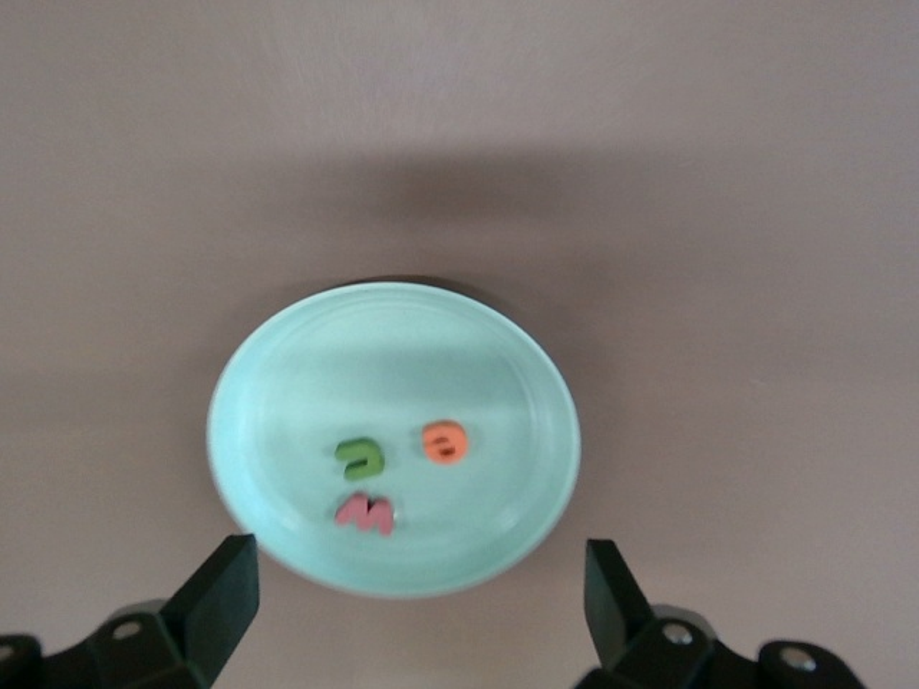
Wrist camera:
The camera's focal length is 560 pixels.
**whats the distance to the green plate at (287, 359) from the gripper fingers
In inches, please. Roughly is fine. Leave out the unit.**
6

